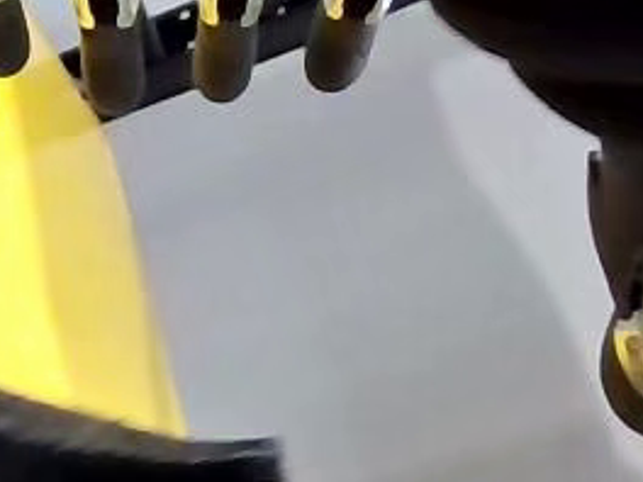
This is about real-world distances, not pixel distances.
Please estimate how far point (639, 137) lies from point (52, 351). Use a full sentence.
A straight line from point (639, 137) to point (52, 351) would be 165 millimetres long.
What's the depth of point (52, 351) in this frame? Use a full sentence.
Relative to the camera, point (52, 351) sits at a depth of 192 millimetres.
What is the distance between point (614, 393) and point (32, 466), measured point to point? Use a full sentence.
distance from point (614, 393) to point (32, 466) is roughly 86 millimetres
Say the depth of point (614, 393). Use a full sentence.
From the viewpoint of this photo, point (614, 393) is 119 millimetres away.
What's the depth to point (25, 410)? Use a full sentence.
Looking through the camera, point (25, 410) is about 90 millimetres away.
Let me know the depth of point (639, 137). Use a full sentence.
Point (639, 137) is at a depth of 66 millimetres.
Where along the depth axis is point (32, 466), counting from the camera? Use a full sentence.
The camera sees point (32, 466) at a depth of 90 millimetres.
